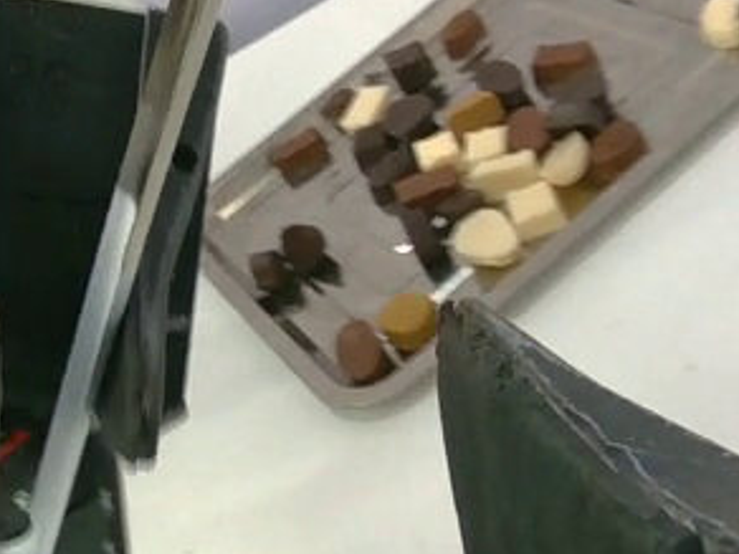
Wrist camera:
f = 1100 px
nearer the camera, point (661, 322) or point (674, 54) = Point (661, 322)
depth reading for point (487, 201) = 609 mm
depth order point (297, 226) vs point (641, 282) - farther = Point (297, 226)
depth of point (198, 451) = 588 mm
camera depth of point (251, 393) = 600 mm
